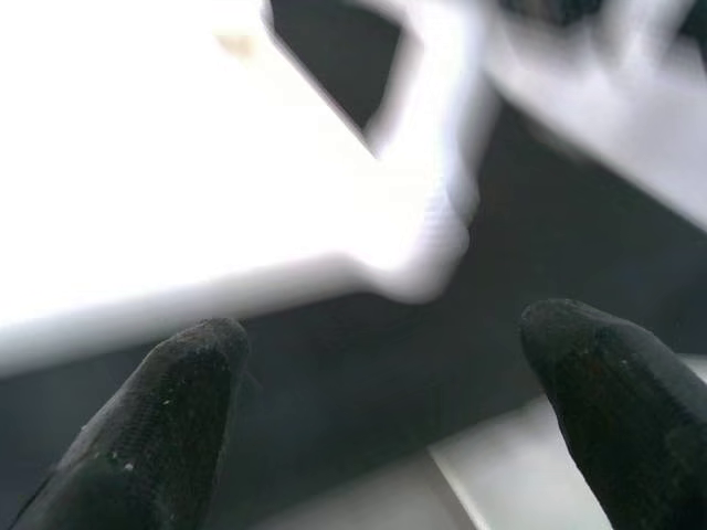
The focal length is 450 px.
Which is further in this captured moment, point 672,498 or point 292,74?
point 292,74

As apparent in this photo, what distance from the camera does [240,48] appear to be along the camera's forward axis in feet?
1.20

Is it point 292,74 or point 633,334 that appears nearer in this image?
point 633,334

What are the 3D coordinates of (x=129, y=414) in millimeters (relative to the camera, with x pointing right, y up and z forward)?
(-33, -21, 64)

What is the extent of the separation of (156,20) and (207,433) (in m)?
0.36

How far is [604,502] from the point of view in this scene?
73mm

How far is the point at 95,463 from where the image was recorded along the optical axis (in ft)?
0.19

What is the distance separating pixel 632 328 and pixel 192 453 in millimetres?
74

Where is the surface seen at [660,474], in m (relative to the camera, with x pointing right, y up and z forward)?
(0.041, -0.028, 0.062)

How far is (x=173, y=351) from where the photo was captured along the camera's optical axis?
7.7 centimetres

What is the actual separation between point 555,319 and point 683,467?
3.2 centimetres

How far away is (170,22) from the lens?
34.2 cm

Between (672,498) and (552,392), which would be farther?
(552,392)

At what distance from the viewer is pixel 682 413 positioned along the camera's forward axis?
6.0 cm

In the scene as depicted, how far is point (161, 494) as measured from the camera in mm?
61

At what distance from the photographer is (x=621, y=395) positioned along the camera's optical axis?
69mm

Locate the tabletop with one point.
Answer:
(420, 244)

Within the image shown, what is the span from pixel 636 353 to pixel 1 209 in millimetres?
238
